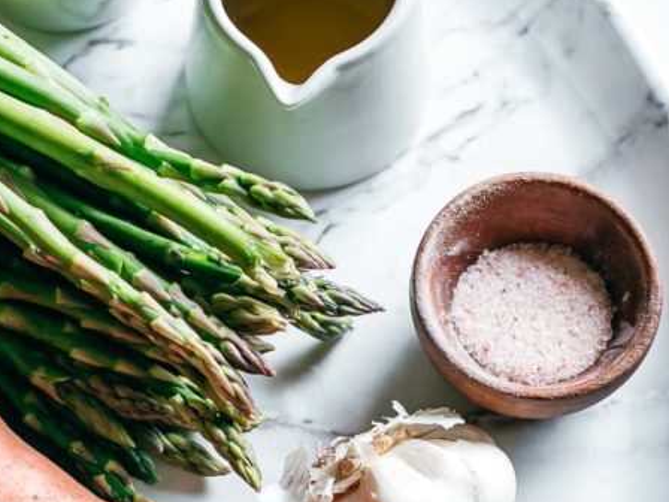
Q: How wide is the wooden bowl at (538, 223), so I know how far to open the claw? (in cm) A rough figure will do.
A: about 7 cm
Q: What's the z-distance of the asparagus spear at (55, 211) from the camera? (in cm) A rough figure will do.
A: about 61 cm
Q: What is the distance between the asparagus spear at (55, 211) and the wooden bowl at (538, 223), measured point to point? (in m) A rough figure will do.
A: about 0.14 m
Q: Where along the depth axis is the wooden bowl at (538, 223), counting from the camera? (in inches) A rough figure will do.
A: about 25 in
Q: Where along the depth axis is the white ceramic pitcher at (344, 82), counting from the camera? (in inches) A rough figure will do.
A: about 25 in
